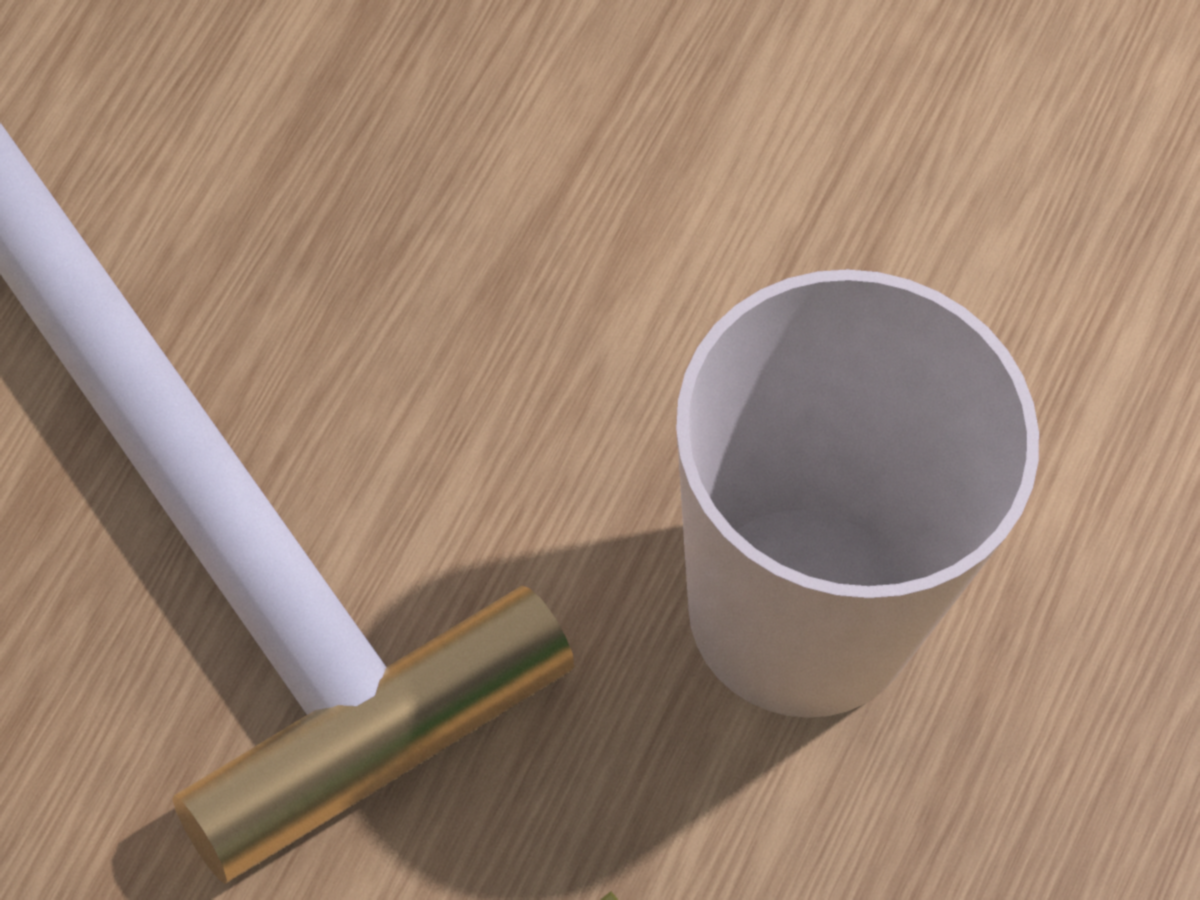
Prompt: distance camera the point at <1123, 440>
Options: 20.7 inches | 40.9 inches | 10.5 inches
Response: 40.9 inches

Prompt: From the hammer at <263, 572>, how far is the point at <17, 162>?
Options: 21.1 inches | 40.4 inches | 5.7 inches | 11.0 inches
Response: 5.7 inches

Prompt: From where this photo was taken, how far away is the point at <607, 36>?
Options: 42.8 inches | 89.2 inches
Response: 42.8 inches

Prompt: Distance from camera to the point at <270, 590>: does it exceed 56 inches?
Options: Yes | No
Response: No

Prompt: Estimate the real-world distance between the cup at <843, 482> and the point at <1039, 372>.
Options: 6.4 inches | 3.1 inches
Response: 3.1 inches

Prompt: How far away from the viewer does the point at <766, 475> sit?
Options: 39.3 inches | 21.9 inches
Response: 39.3 inches

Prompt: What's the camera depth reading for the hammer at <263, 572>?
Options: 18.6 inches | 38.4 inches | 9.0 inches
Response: 38.4 inches

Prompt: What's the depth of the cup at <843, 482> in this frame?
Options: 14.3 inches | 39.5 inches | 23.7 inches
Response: 39.5 inches

